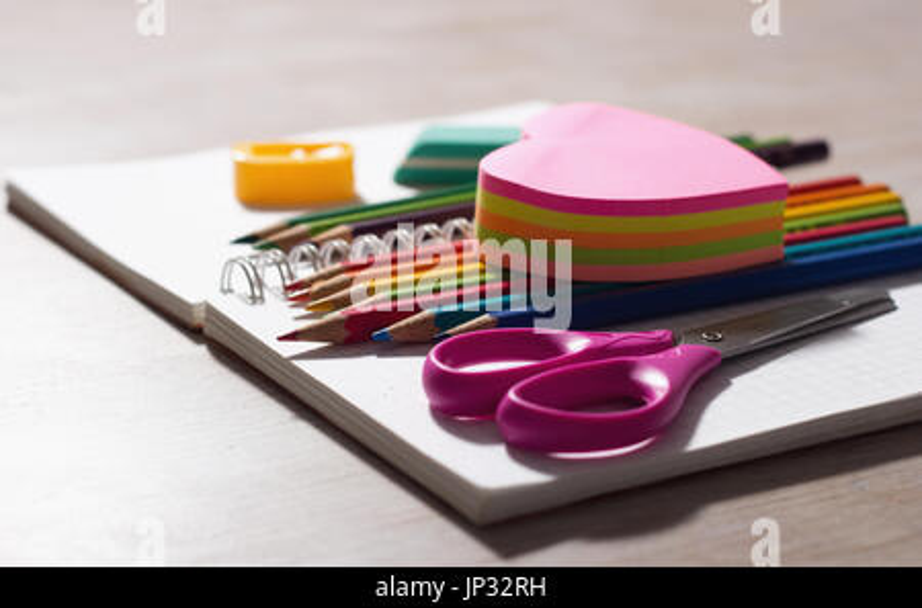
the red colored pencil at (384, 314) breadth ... 0.2 inches
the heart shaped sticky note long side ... 2.9 inches
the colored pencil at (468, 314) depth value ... 20.0 inches
